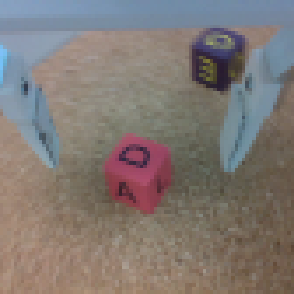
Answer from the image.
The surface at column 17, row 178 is 0.0 in above the work surface.
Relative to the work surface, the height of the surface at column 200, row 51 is 1.2 in.
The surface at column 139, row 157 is 1.3 in above the work surface.
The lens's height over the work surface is 8.7 in.
